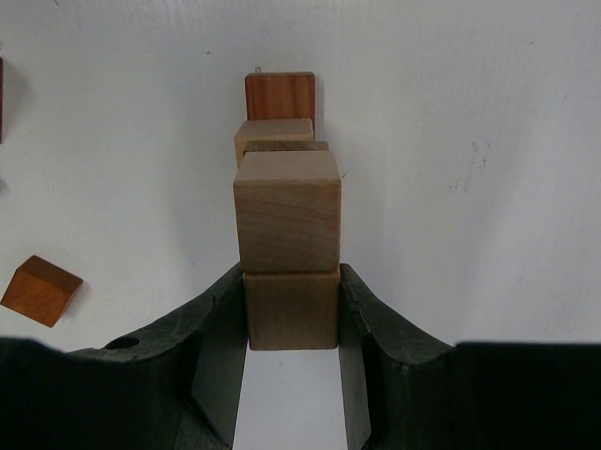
What's the depth of the light tan wooden cube at pixel x=290, y=309 in this frame? [centimetres] Number only.
Answer:
12.7
What is the depth value of the spot at x=314, y=288? [centimetres] Number only.
Answer:
12.3
Using depth, how far is the spot at x=148, y=339 from the light tan wooden cube at pixel x=290, y=309? [centimetres] Number only.
Answer:
5.6
Which has the larger distance to the camera, the spot at x=422, y=302 or the spot at x=148, y=339?
Answer:
spot at x=422, y=302
Can you tell how much farther the camera is from the spot at x=289, y=130 than from the spot at x=218, y=417? [centimetres] Number only.
Answer:
5.9
Can you tell how far the spot at x=594, y=175 is from the camera? [centimetres] Number only.
Answer:
20.0
camera to the spot at x=405, y=295 distance pls
[centimetres] Number only.
Answer:
23.3
The spot at x=218, y=417 is how far from the spot at x=289, y=130? [centimetres] Number only.
Answer:
10.2
